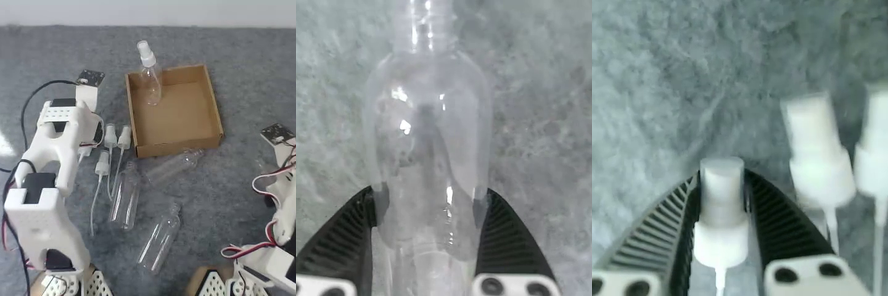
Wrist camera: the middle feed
**Question:** Who's closer to the camera, pixel 509,201 or pixel 584,36?
A. pixel 584,36
B. pixel 509,201
**Answer:** A

**Question:** Who's closer to the camera, pixel 354,226 or pixel 555,157?
A. pixel 354,226
B. pixel 555,157
**Answer:** A

**Question:** From where this photo was taken, how far away is pixel 431,147?
A. 0.118 metres
B. 0.201 metres
**Answer:** A

**Question:** What is the distance between the camera and pixel 345,166?
A. 0.129 metres
B. 0.067 metres
C. 0.035 metres
D. 0.247 metres
**Answer:** A

**Question:** So how far away from us is pixel 521,183 in this picture?
A. 0.227 metres
B. 0.135 metres
**Answer:** B

**Question:** In three-dimensional space, how far apart are pixel 584,36 and pixel 354,226?
A. 0.873 metres
B. 0.222 metres
C. 0.441 metres
D. 0.112 metres
**Answer:** D

**Question:** From pixel 555,157, how far is pixel 345,166?
A. 0.045 metres
B. 0.097 metres
C. 0.066 metres
**Answer:** B

